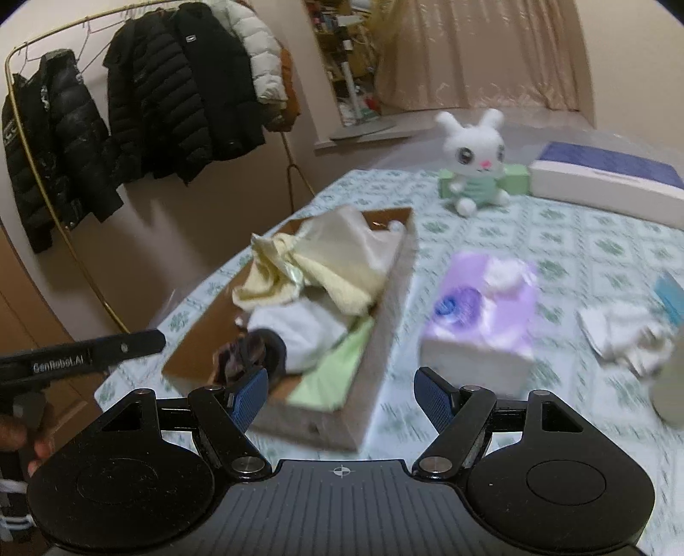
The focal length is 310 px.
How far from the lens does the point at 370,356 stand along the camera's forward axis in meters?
0.261

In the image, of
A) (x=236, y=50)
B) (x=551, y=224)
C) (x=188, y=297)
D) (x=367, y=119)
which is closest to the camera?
(x=551, y=224)

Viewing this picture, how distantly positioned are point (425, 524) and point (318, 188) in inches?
77.48

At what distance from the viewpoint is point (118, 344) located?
16.5 cm

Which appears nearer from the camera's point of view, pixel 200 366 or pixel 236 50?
pixel 200 366

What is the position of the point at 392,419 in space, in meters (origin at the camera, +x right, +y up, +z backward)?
(0.045, -0.106, -0.260)

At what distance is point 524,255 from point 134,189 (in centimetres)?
143.5

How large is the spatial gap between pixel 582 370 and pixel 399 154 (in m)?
0.861

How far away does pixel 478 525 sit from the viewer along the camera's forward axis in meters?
0.039

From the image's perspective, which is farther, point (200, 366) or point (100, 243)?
point (100, 243)

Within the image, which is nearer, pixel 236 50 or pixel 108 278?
pixel 236 50

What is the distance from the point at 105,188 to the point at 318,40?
5.107ft

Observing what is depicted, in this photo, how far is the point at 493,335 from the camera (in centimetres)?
22.2

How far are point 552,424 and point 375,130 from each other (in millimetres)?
1714

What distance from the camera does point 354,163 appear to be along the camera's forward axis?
1.648m

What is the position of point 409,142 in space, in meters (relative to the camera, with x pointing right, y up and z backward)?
(0.243, 0.540, -1.016)

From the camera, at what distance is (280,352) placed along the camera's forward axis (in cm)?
31.8

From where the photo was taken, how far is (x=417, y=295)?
0.384 metres

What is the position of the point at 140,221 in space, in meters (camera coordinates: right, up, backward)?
(-0.881, 0.329, -1.188)

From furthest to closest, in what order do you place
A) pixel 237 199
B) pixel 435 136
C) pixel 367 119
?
pixel 367 119 > pixel 237 199 > pixel 435 136

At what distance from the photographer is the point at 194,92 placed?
75.8cm

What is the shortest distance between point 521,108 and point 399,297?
186.9 centimetres

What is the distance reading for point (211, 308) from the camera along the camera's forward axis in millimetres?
368
